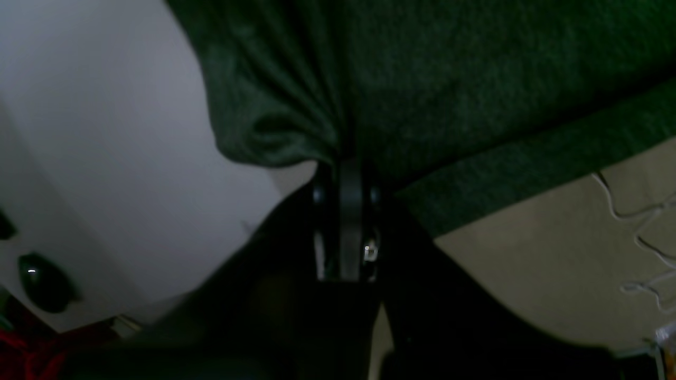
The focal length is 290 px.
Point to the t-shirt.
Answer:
(448, 78)

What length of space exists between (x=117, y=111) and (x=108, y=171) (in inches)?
2.47

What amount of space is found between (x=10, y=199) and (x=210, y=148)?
0.291 m

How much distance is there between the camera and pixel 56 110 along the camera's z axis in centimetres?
18.3

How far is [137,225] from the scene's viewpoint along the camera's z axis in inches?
9.55

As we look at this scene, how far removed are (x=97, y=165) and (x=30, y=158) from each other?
0.078 m

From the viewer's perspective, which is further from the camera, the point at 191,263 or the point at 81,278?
the point at 81,278

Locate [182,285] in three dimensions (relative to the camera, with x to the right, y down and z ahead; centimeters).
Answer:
(-16.3, 9.4, 28.9)

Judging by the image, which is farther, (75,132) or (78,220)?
(78,220)

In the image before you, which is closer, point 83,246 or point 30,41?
point 30,41

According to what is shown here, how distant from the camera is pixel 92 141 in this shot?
0.630 ft

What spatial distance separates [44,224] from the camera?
29.6 centimetres

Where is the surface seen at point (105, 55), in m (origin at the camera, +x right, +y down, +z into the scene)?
(-0.124, -0.072, 0.148)

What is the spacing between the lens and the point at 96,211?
24.9cm

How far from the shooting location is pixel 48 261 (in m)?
0.355

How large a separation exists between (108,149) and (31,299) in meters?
0.333

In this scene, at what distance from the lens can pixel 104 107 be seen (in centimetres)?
17.0

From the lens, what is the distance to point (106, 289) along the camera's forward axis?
14.24 inches
